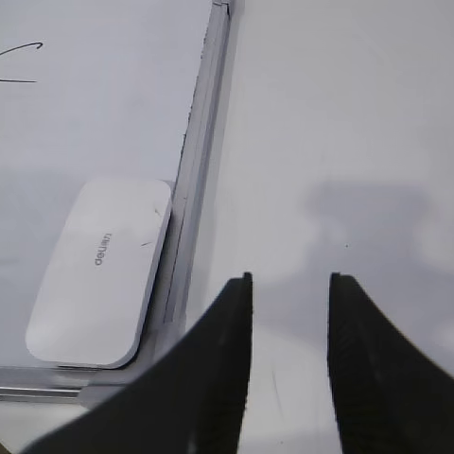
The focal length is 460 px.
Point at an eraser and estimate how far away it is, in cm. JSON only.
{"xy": [99, 271], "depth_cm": 28.9}
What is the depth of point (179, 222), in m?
0.352
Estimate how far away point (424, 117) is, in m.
0.443
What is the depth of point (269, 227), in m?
0.366
